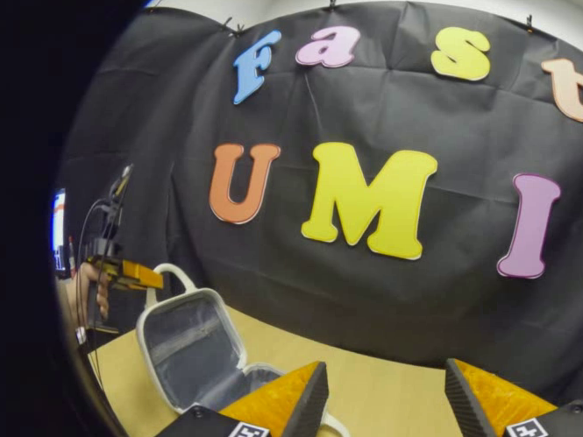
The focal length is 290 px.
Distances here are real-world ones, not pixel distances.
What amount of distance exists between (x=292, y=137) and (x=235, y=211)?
0.320 metres

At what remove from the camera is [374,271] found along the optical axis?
72.1cm

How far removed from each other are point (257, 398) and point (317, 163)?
30.98 inches

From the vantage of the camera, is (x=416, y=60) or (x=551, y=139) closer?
(x=551, y=139)

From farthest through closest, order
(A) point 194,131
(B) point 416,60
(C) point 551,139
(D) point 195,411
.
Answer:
1. (A) point 194,131
2. (B) point 416,60
3. (C) point 551,139
4. (D) point 195,411

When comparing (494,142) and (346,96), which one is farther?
(346,96)

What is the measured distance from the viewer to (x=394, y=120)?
70.9 cm

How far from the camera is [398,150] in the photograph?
2.297 ft

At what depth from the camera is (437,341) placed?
0.654m

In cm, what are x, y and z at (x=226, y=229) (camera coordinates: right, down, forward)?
(-22.7, 3.6, 98.6)

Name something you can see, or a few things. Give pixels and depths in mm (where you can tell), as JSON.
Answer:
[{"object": "suitcase", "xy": [199, 353]}, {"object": "wooden table", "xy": [394, 421], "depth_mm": 462}]

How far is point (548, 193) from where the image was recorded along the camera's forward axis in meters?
0.509

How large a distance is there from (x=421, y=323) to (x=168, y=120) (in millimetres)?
1222

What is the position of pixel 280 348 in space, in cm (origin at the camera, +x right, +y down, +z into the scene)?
(-5.6, 43.9, 79.8)

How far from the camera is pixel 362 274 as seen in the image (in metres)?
0.737

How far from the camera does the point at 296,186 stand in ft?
2.831

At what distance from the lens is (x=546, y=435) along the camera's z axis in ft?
0.107

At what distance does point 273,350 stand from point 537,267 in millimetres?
802
